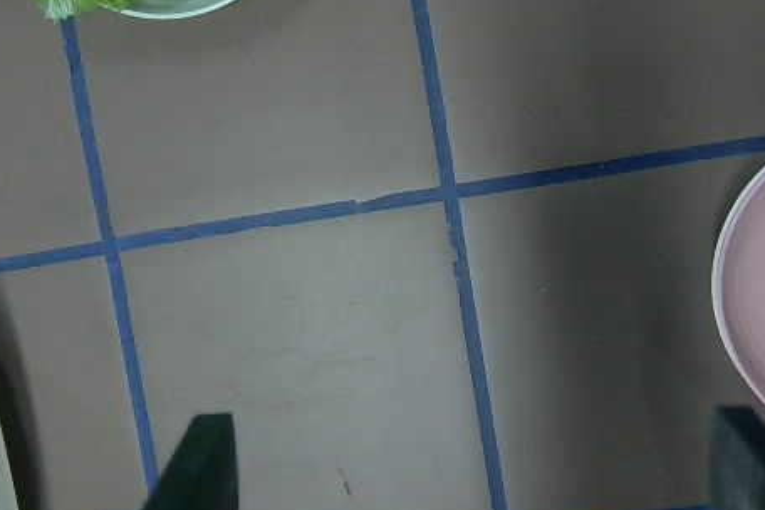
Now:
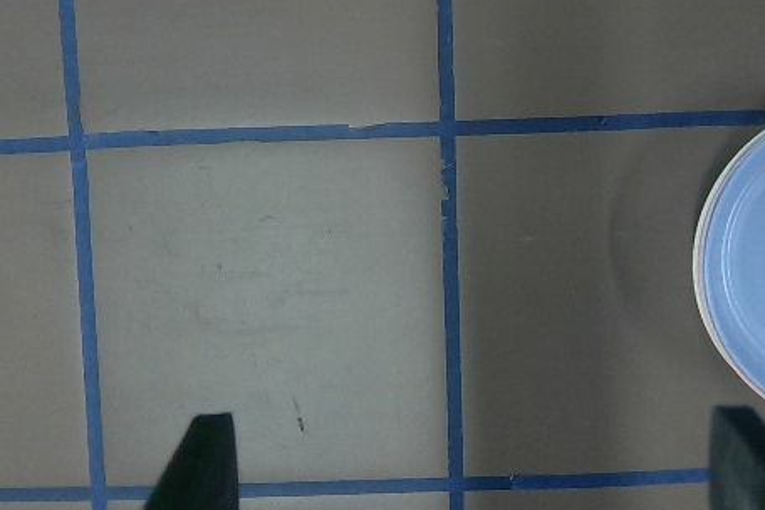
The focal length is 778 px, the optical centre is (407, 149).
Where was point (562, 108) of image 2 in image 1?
[559, 159]
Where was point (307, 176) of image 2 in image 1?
[323, 254]
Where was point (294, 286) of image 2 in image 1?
[324, 358]
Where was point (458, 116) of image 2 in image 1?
[458, 179]
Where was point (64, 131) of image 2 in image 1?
[97, 237]
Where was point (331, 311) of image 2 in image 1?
[361, 379]
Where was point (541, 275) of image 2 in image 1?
[559, 324]
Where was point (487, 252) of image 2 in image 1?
[504, 307]
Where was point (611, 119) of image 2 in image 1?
[609, 164]
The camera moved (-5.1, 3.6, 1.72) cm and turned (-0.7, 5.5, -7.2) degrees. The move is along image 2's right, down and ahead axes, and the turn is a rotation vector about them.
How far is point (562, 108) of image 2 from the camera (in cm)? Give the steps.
Same point in image 1: (559, 159)
Lens distortion: small
Without the rotation = (559, 159) rotated by (0.7, -5.5, 7.2) degrees = (481, 163)
Shift in x = 481 − 562 = -81 px
Pixels from centre = 481 − 407 = 74 px
Depth = (focal length × move right − pixels from centre × move ahead) / shift = (778 × (-5.1) − 74 × 1.72) / (-81) = (-3967.8 − 127.28) / (-81) = -4095.08 / (-81) = 50.6 cm
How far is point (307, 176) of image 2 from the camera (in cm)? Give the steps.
Same point in image 1: (323, 254)
Lens distortion: small
Without the rotation = (323, 254) rotated by (0.7, -5.5, 7.2) degrees = (235, 230)
Shift in x = 235 − 307 = -72 px
Pixels from centre = 235 − 407 = -172 px
Depth = (focal length × move right − pixels from centre × move ahead) / shift = (778 × (-5.1) − (-172) × 1.72) / (-72) = (-3967.8 − (-295.84)) / (-72) = -3671.96 / (-72) = 51.0 cm
